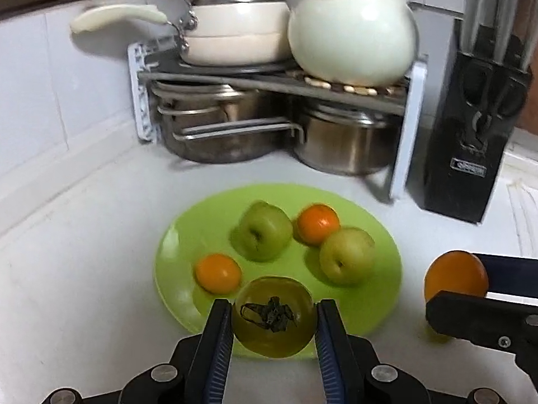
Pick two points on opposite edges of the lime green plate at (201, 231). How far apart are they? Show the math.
Real size ≈ 22.2 cm
Opposite edges: (156, 257), (400, 259)
Size in the image = √((400 - 156)² + (259 - 257)²) = 244 px
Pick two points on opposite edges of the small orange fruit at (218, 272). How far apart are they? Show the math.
Real size ≈ 3.4 cm
Opposite edges: (203, 288), (232, 259)
Size in the image = √((232 - 203)² + (288 - 259)²) = 41 px
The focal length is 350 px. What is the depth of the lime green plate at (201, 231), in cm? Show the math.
Depth = focal length × real size / size in the image = 350 × 22.2 / 244 = 31.8 cm
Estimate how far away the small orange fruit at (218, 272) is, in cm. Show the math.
Depth = focal length × real size / size in the image = 350 × 3.4 / 41 = 29.0 cm
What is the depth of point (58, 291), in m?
0.28
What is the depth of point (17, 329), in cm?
23.7
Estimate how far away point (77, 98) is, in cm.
40.7
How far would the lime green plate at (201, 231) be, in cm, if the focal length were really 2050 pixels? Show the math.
Depth = focal length × real size / size in the image = 2050 × 22.2 / 244 = 186.5 cm
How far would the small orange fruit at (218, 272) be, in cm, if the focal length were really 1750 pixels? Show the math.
Depth = focal length × real size / size in the image = 1750 × 3.4 / 41 = 145.1 cm
